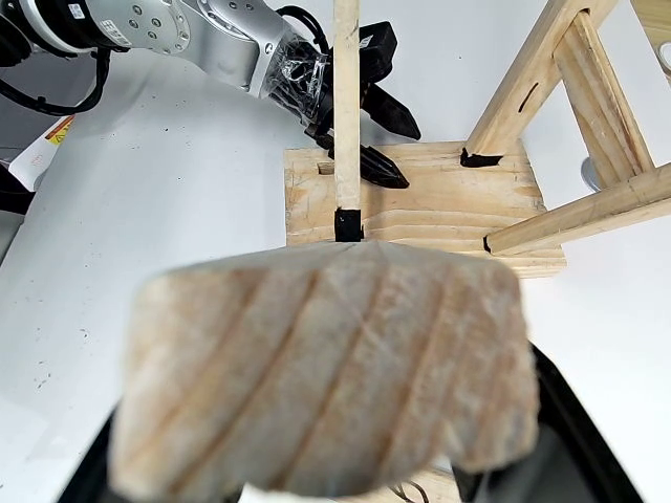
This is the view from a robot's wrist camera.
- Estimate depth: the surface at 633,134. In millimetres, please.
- It's 169 millimetres away.
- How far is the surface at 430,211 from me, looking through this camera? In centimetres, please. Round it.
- 28 centimetres.
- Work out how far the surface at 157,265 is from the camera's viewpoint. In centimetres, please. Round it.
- I'd say 28 centimetres.
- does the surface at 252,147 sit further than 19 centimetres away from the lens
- yes
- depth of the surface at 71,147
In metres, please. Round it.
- Somewhere near 0.32 metres.
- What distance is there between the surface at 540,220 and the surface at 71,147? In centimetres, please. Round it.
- Roughly 43 centimetres in a straight line.
